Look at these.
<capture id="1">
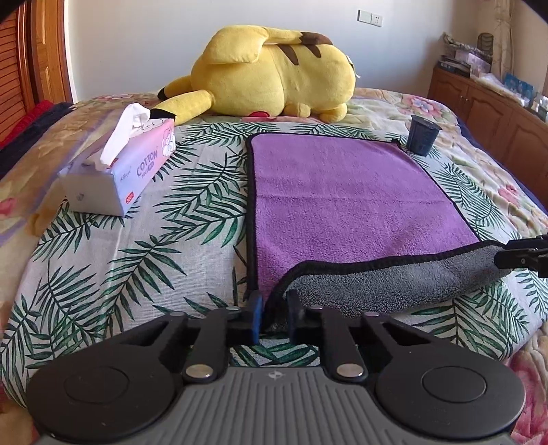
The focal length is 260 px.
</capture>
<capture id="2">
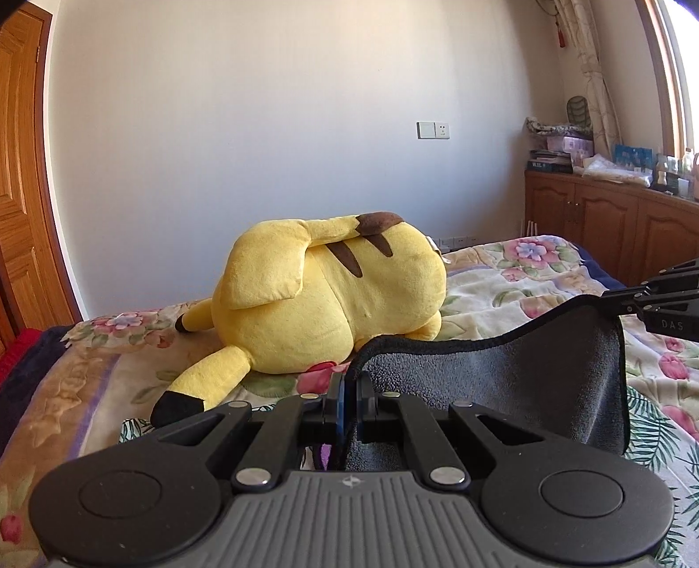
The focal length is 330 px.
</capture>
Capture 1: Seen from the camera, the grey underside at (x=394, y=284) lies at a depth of 17.7 cm.
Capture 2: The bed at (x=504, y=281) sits 70.6 cm from the camera.
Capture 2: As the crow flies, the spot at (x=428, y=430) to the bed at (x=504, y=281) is 71.7 cm.
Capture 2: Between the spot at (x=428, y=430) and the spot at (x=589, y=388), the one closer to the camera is the spot at (x=428, y=430).
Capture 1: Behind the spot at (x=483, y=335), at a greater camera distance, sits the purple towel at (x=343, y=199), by 11.7 cm.
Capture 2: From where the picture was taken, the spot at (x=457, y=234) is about 160.4 cm away.
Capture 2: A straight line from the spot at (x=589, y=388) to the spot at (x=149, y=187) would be 156.6 cm long.
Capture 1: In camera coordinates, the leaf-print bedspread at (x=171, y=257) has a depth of 18.9 cm.
